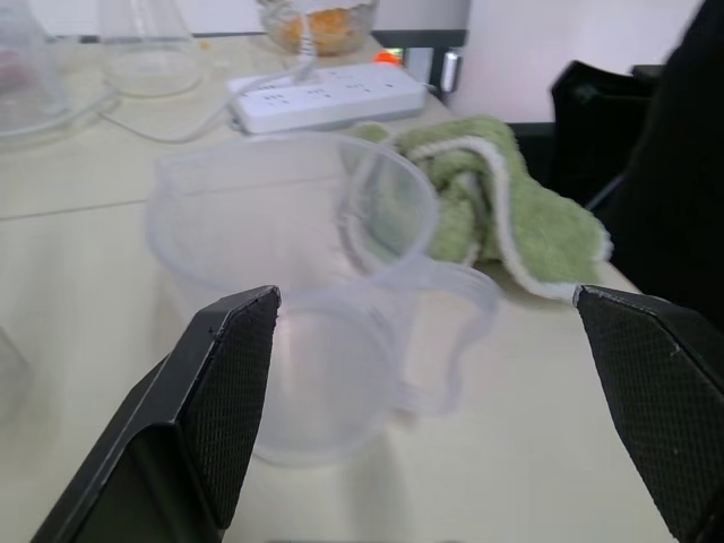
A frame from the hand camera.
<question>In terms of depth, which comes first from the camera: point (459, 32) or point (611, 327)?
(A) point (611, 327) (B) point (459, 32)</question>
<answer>A</answer>
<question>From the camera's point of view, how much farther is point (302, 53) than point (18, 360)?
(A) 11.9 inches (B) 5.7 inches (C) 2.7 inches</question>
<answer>A</answer>
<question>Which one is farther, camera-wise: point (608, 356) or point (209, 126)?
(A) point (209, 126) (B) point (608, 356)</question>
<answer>A</answer>
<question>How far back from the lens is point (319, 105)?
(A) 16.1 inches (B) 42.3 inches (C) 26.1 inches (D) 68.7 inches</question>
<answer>A</answer>
